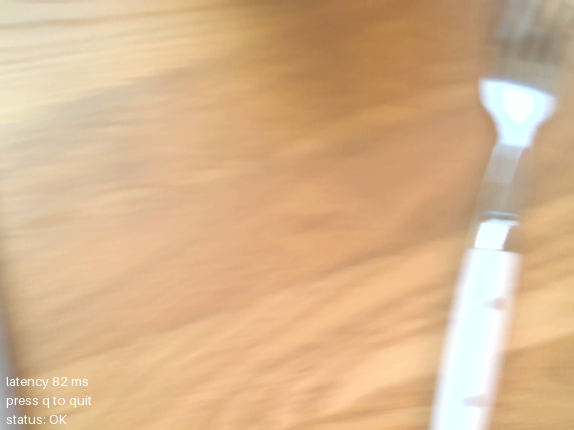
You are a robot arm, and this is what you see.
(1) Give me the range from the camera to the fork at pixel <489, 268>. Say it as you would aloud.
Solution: Twenty-two centimetres.
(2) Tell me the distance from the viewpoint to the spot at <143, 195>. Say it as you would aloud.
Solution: Twenty-two centimetres.
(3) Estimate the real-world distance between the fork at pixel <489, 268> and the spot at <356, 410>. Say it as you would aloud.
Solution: Eight centimetres.
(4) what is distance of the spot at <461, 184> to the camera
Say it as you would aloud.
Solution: Twenty-two centimetres.
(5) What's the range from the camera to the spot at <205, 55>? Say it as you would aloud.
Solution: Twenty-two centimetres.
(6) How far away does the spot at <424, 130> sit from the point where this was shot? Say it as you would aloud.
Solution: Twenty-two centimetres.
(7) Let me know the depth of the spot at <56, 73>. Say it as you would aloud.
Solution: Twenty-two centimetres.
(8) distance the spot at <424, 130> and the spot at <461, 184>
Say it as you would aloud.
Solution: Three centimetres.
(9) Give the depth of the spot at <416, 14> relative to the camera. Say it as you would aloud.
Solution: Twenty-two centimetres.
